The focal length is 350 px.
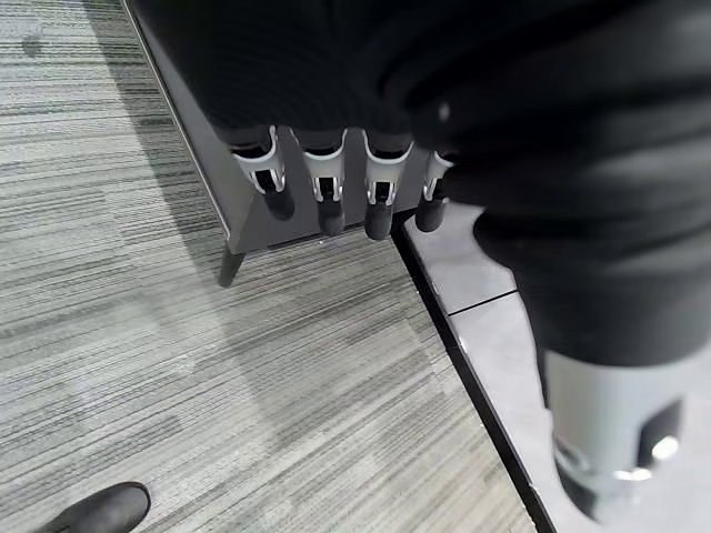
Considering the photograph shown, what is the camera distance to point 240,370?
613 millimetres

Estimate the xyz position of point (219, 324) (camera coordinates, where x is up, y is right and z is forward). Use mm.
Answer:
(-67, -257, 619)

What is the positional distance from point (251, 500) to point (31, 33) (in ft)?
2.948

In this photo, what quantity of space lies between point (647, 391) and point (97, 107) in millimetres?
850

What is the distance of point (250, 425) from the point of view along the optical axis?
0.593 metres

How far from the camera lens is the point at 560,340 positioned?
76mm

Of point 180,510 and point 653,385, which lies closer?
point 653,385

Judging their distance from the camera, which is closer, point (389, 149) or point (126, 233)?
point (389, 149)

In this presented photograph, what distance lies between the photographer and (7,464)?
0.432 m

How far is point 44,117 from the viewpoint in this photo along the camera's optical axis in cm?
57.7

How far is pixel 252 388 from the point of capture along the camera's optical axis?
2.011 feet

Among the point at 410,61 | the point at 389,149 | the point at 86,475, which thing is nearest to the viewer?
the point at 410,61

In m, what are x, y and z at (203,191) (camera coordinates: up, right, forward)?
(0.188, -0.314, 0.683)

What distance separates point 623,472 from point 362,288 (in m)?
0.729

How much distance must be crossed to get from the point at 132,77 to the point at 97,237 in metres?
0.351

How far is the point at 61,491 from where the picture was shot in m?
0.452

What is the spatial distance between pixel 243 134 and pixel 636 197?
9.2 cm

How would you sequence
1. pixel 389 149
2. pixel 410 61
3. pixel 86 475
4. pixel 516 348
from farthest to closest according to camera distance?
pixel 516 348 > pixel 86 475 > pixel 389 149 > pixel 410 61

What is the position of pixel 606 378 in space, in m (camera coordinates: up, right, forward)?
(-0.019, 0.051, 0.074)

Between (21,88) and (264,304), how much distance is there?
1.768 feet

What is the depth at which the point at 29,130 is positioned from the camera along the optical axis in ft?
1.833

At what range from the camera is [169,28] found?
61 millimetres

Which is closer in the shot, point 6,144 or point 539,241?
point 539,241
